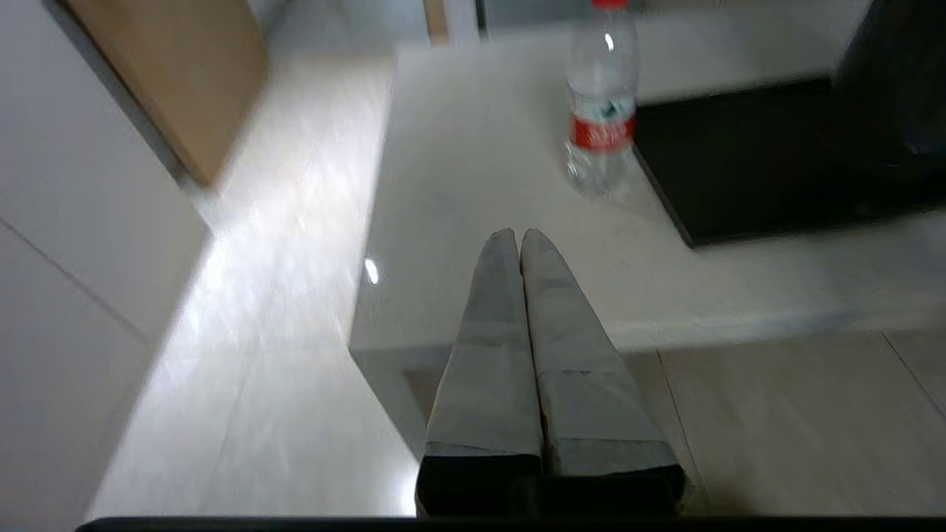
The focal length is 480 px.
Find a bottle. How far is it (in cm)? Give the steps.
Location: (602, 54)
Edges: (569, 96), (635, 97)
Size in the image = √((635 - 569)² + (97 - 96)²) = 66 px
True size ≈ 6.1 cm
Depth = focal length · true size / size in the image = 480 · 6.1 / 66 = 44.4 cm
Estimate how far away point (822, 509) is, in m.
1.03
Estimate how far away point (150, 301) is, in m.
1.59
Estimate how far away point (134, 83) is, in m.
1.77
